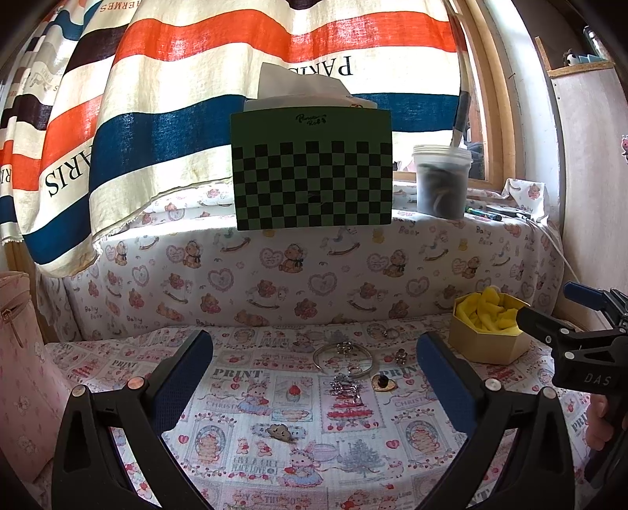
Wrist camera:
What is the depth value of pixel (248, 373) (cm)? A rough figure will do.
23 cm

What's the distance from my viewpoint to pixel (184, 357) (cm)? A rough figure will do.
8 cm

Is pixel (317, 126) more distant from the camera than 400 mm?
no

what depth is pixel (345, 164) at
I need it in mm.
236 mm

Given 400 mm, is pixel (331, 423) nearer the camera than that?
yes

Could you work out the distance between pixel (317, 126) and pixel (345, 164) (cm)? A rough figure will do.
5 cm

